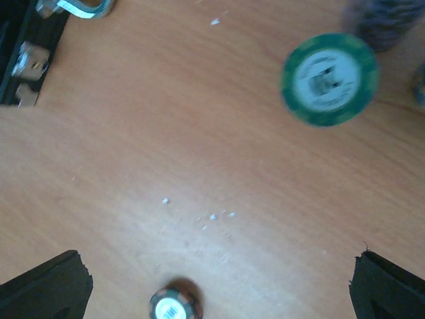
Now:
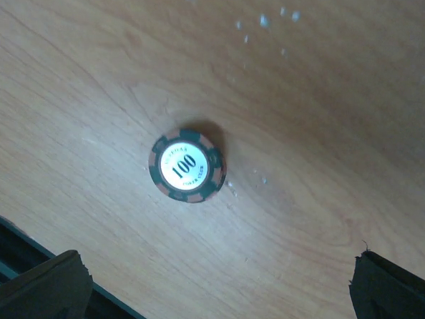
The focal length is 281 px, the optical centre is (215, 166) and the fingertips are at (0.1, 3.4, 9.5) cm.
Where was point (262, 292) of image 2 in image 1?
out of view
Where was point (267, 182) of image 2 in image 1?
out of view
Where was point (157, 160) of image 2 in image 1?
[153, 309]
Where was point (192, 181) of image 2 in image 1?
out of view
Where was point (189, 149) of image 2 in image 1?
[171, 304]
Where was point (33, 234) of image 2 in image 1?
out of view
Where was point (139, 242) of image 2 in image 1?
out of view
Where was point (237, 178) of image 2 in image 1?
[210, 318]
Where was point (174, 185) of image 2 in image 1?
out of view
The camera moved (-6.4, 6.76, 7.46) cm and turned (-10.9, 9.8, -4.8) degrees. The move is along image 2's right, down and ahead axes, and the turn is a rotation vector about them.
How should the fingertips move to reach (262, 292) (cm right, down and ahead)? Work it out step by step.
Same point in image 1: out of view, so can't triangulate
Depth by eye ≈ 17.6 cm
Right of the camera = (x − centre x) × depth ÷ focal length = (262 − 215) × 17.6 ÷ 281 = 2.9 cm
Down from the camera = (y − centre y) × depth ÷ focal length = (292 − 166) × 17.6 ÷ 281 = 7.9 cm
Offset = (right, down, depth) − fingertips = (2.9, 7.9, 17.6) − (0.1, 3.4, 9.5) = (2.8, 4.5, 8.1) cm
Would closing now pinch that exact spot? no
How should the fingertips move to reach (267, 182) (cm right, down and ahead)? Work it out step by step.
Same point in image 1: out of view, so can't triangulate
Depth by eye ≈ 15.8 cm
Right of the camera = (x − centre x) × depth ÷ focal length = (267 − 215) × 15.8 ÷ 281 = 2.9 cm
Down from the camera = (y − centre y) × depth ÷ focal length = (182 − 166) × 15.8 ÷ 281 = 0.9 cm
Offset = (right, down, depth) − fingertips = (2.9, 0.9, 15.8) − (0.1, 3.4, 9.5) = (2.8, -2.5, 6.3) cm
Would closing now pinch that exact spot? no
